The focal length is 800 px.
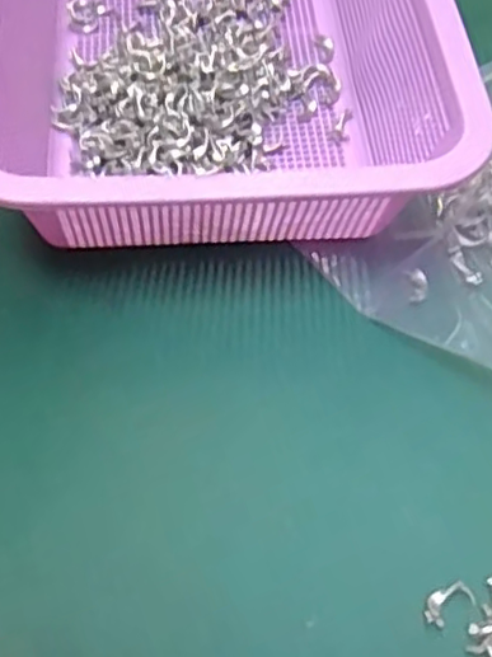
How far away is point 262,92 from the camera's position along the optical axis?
0.425 meters

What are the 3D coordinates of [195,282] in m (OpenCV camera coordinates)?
(-0.024, -0.022, 0.375)

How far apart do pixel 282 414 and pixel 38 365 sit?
0.359ft

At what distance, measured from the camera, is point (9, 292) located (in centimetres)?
36.3

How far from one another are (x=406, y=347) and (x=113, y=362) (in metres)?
0.129

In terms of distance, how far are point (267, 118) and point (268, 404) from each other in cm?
16.2

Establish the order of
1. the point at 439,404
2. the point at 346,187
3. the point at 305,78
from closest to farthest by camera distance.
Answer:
the point at 346,187 → the point at 439,404 → the point at 305,78

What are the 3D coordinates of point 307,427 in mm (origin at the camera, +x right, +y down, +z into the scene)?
(25, 41, 342)

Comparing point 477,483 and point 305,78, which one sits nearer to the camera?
point 477,483

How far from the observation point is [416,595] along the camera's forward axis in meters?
0.310

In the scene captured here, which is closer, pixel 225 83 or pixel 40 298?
pixel 40 298

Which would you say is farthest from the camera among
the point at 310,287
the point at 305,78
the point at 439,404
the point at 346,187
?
the point at 305,78

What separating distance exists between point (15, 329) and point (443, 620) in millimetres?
211

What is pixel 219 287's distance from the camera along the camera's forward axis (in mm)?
375

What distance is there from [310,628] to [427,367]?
4.64 inches

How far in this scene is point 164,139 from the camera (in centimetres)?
38.1

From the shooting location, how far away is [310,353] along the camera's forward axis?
357mm

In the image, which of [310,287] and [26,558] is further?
[310,287]

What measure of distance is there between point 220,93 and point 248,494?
0.653 feet

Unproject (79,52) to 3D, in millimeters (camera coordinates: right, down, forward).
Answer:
(-94, -156, 437)

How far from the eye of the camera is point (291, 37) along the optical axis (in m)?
0.452

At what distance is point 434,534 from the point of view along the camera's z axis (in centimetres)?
32.0

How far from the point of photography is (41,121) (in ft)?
1.287
